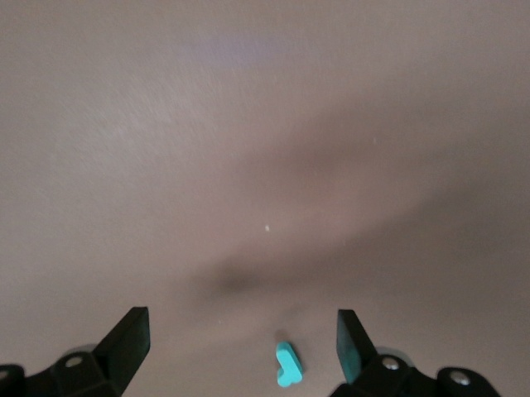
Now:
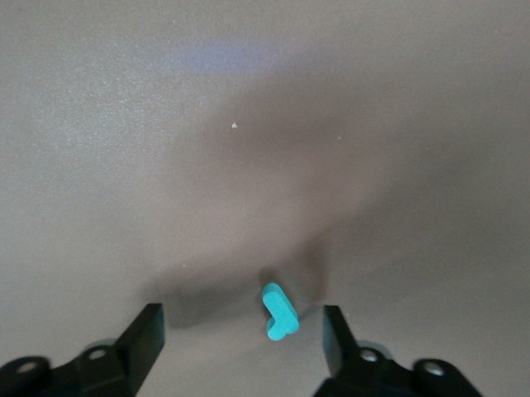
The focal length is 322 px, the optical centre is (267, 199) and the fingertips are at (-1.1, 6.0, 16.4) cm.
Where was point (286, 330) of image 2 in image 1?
[292, 379]
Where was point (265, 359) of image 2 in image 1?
out of view
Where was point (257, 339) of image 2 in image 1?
[269, 383]
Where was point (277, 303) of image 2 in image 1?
[287, 359]
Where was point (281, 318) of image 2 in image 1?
[288, 370]
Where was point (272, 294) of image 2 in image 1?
[284, 351]
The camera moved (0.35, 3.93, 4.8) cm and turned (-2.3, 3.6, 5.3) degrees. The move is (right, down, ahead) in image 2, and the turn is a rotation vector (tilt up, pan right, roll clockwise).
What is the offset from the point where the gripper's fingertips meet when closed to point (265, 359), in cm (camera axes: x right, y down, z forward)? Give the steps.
Same point in image 1: out of view, so can't triangulate
Depth by eye ≈ 16.5 cm
Right of the camera = (x − centre x) × depth ÷ focal length = (265 − 267) × 16.5 ÷ 322 = -0.1 cm
Down from the camera = (y − centre y) × depth ÷ focal length = (359 − 199) × 16.5 ÷ 322 = 8.2 cm
Offset = (right, down, depth) − fingertips = (-0.1, 8.2, 16.5) − (-1.1, 6.0, 16.4) = (1.0, 2.2, 0.1) cm
Between the fingers? no
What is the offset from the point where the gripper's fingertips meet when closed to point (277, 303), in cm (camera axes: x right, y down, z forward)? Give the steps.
Same point in image 1: (287, 359)
Lens distortion: small
Without the rotation = (287, 359) rotated by (2.3, -3.6, -5.3) degrees = (280, 341)
Disparity in y = 341 − 303 = 38 px
Pixels from centre = 341 − 199 = 142 px
Depth = (focal length × move down − pixels from centre × move ahead) ÷ disparity = (322 × 3.93 − 142 × 4.8) ÷ 38 = (1265.46 − 681.6) ÷ 38 = 583.86 ÷ 38 = 15.4 cm
Right of the camera = (x − centre x) × depth ÷ focal length = (277 − 267) × 15.4 ÷ 322 = 0.5 cm
Down from the camera = (y − centre y) × depth ÷ focal length = (303 − 199) × 15.4 ÷ 322 = 5.0 cm
Offset = (right, down, depth) − fingertips = (0.5, 5.0, 15.4) − (-1.1, 6.0, 16.4) = (1.6, -1.0, -1.0) cm
Between the fingers? yes
